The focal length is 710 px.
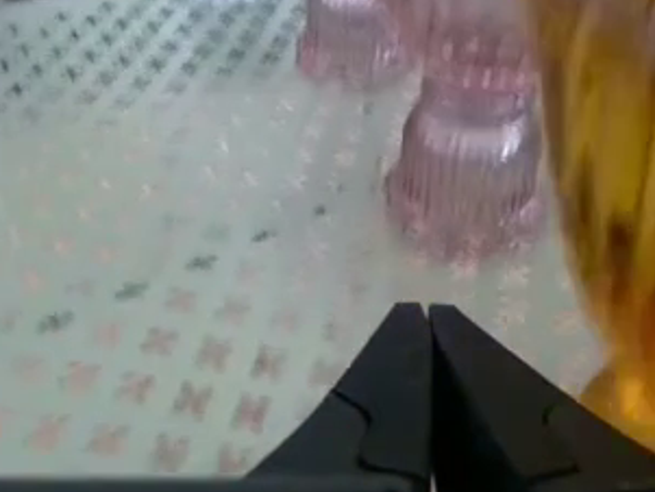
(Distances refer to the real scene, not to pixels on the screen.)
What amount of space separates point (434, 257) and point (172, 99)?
96 millimetres

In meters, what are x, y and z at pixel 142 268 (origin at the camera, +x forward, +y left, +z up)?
(0.157, 0.040, -0.005)

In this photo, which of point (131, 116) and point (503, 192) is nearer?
point (503, 192)

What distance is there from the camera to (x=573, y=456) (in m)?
0.062

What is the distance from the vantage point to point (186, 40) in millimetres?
232

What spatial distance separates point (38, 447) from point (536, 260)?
0.346ft

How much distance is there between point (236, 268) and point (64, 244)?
0.040 m

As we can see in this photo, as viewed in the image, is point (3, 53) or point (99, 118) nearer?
point (99, 118)

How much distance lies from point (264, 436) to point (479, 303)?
5.2 cm

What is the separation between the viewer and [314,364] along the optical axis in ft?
0.450

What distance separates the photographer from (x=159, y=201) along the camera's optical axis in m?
0.173

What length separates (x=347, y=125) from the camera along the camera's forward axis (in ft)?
0.642

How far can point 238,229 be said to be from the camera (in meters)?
0.165

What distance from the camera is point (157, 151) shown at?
188mm

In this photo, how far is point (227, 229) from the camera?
0.165 m

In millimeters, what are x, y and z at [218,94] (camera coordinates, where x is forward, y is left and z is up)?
(208, 32, 45)

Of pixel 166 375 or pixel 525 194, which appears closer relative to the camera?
pixel 166 375

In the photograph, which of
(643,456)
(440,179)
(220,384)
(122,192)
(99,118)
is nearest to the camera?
(643,456)

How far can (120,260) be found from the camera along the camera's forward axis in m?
0.158

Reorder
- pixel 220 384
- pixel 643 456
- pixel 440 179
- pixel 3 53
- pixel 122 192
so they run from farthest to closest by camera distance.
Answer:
pixel 3 53, pixel 122 192, pixel 440 179, pixel 220 384, pixel 643 456

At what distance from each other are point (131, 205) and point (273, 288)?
45mm

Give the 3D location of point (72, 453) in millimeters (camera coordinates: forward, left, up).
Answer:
(124, 43, -35)

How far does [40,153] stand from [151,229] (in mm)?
46
